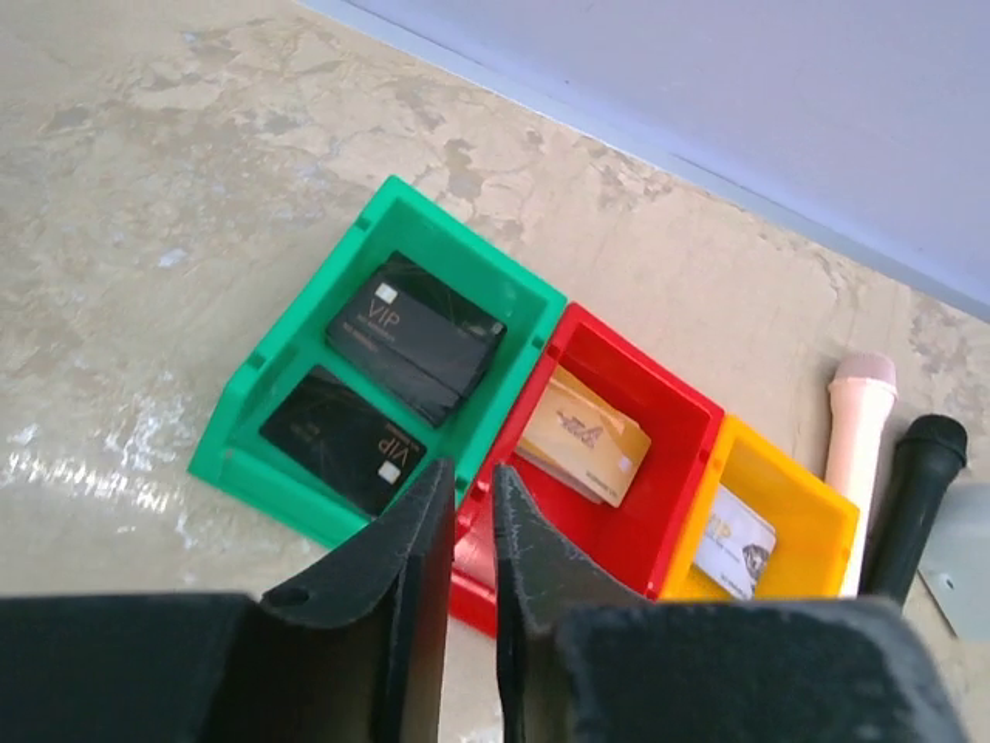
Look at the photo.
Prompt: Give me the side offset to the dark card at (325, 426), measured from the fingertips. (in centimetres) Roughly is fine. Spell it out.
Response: left by ten centimetres

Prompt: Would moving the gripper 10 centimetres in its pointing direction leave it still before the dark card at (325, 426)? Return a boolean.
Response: true

